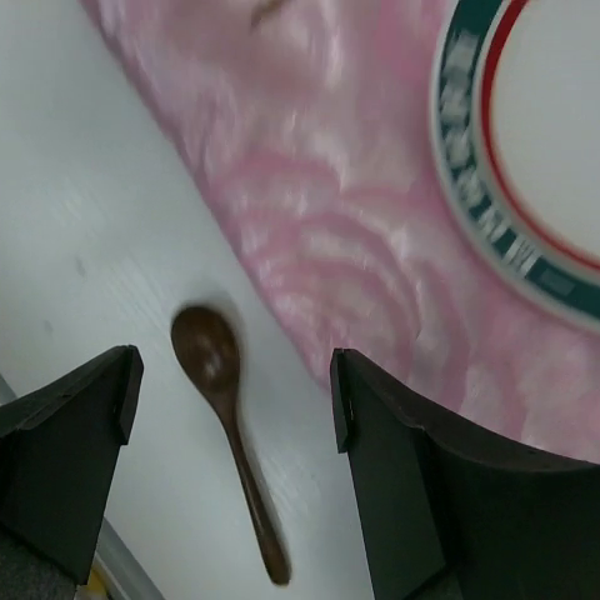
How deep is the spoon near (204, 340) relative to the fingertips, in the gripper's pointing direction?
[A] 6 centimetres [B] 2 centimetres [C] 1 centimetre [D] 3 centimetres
[A] 6 centimetres

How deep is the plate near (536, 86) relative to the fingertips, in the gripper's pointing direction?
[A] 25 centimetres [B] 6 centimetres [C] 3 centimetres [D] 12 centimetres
[D] 12 centimetres

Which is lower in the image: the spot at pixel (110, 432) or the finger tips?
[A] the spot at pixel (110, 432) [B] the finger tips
[A] the spot at pixel (110, 432)

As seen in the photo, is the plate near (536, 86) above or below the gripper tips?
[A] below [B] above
[B] above

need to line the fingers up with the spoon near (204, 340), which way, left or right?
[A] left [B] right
[A] left

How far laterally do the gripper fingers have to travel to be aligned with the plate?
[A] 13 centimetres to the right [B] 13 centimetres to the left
[A] 13 centimetres to the right

